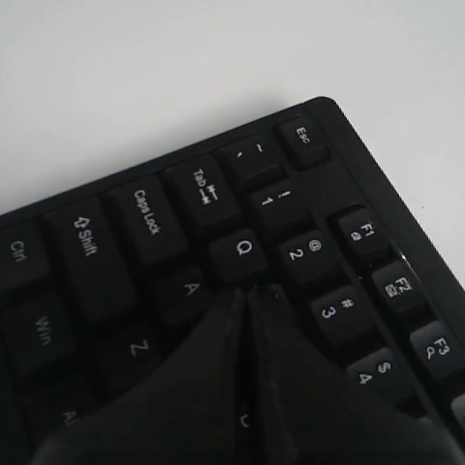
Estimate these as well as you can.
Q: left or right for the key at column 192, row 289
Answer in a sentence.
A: Compared with the jaws, the key at column 192, row 289 is off to the left.
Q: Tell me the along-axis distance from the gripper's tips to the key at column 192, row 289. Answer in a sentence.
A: The remaining forward travel before the fingers are even with the key at column 192, row 289 is 1.8 cm.
